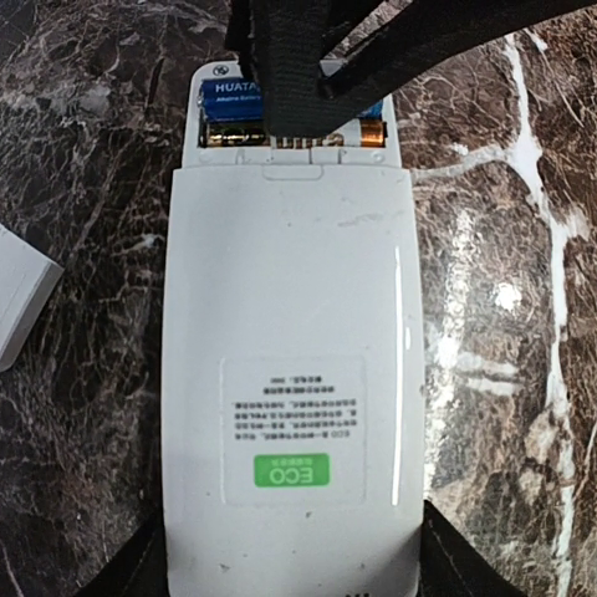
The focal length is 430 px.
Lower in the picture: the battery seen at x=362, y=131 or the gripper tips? The gripper tips
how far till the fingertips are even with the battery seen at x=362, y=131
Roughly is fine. Approx. 4 centimeters
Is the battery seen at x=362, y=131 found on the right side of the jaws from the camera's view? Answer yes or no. Yes
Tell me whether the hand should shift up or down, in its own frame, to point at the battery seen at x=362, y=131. Up
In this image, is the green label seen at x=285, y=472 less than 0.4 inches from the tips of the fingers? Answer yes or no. No
